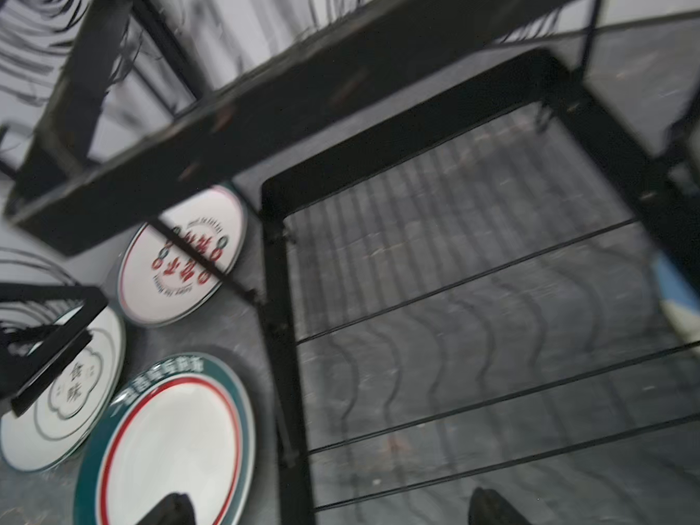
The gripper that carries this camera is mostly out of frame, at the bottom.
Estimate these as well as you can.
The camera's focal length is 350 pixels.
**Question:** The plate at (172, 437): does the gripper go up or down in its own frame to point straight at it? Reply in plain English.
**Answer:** For pointing at the plate at (172, 437), the required vertical shift in the gripper frame is down.

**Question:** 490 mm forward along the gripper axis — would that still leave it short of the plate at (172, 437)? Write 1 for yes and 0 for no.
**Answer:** 0

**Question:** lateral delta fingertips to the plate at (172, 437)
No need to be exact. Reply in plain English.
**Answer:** The left-right offset of the plate at (172, 437) with respect to the end effector is 161 mm left.

